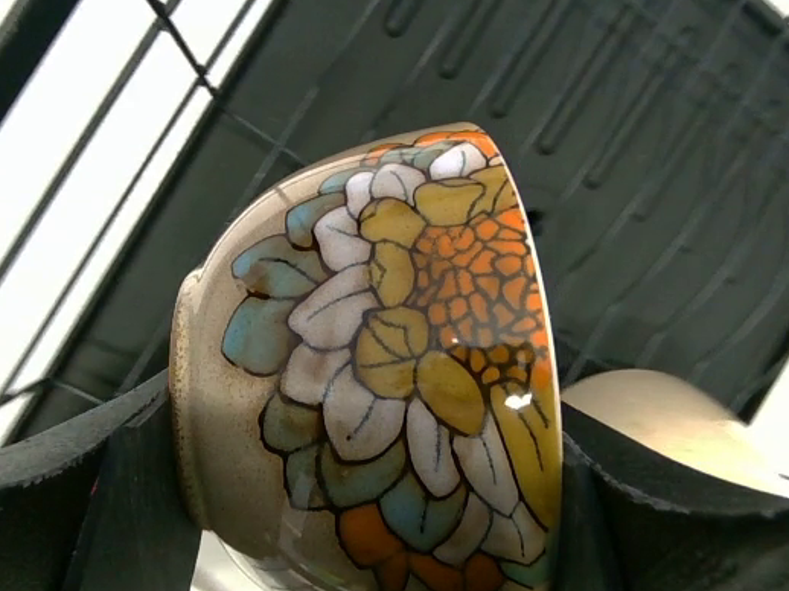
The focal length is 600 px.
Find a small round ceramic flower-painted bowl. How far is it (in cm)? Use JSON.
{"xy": [364, 396], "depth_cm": 8.8}
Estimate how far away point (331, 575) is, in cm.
9.1
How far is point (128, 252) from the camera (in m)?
0.242
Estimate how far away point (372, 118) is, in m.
0.261
